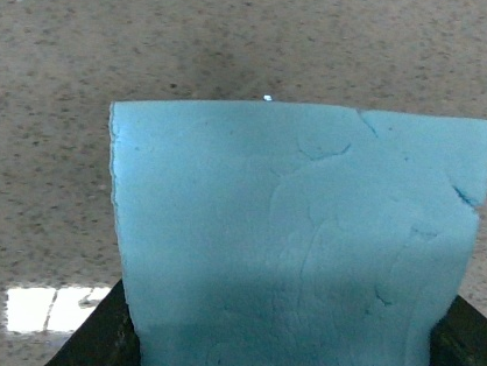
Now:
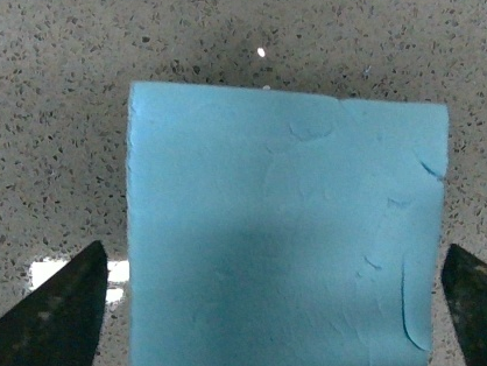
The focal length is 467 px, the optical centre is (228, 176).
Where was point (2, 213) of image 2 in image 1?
[49, 230]
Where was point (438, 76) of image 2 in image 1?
hidden
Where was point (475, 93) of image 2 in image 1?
hidden
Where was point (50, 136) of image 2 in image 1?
[91, 166]
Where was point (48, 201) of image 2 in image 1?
[88, 220]
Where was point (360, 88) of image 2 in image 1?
hidden
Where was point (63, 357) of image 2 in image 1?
on the gripper
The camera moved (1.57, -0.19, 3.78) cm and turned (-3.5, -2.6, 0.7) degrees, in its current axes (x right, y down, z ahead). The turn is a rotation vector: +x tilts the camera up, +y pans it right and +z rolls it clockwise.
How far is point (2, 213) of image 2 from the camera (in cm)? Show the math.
Match in image 1: (49, 230)
Lens distortion: small
Corrected for the turn = (49, 230) rotated by (3.5, 2.6, -0.7) degrees = (74, 203)
Parallax in x = 74 − 2 = 72 px
Pixels from centre = 74 − 228 = -154 px
Depth = (focal length × move right − pixels from centre × move ahead) ÷ parallax = (467 × 1.57 − (-154) × 3.78) ÷ 72 = (733.19 − (-582.12)) ÷ 72 = 1315.31 ÷ 72 = 18.3 cm
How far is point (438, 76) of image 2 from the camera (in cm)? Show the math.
Match in image 1: hidden, so can't triangulate
Estimated depth ≈ 20.8 cm
